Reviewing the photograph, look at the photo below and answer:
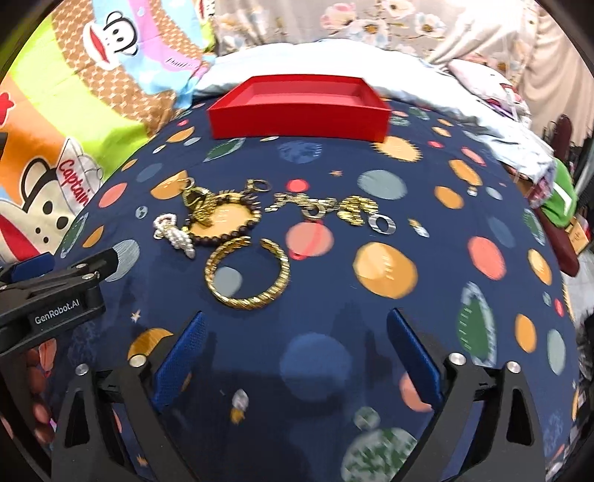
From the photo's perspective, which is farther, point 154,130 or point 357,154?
point 154,130

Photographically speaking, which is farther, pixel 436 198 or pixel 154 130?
pixel 154 130

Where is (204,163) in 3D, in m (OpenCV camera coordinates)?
(-0.116, -0.106, 0.253)

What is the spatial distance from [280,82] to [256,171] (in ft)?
1.056

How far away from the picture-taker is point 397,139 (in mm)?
288

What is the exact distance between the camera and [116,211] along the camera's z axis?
0.211 metres

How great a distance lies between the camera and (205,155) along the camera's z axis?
266 millimetres

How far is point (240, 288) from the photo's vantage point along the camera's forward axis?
0.513 feet

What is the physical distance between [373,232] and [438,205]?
0.093 meters

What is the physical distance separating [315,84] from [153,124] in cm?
35.2

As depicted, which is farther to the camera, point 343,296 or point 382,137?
point 382,137

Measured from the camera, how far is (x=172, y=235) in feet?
0.569

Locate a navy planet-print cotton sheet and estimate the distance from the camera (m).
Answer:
(334, 296), 0.152 m

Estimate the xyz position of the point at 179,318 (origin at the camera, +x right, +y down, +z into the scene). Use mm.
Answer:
(-84, 49, 142)

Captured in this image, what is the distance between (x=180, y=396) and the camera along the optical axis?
0.357 ft

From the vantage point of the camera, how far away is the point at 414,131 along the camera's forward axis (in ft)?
1.028

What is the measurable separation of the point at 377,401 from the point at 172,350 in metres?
0.115

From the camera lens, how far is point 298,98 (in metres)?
0.393
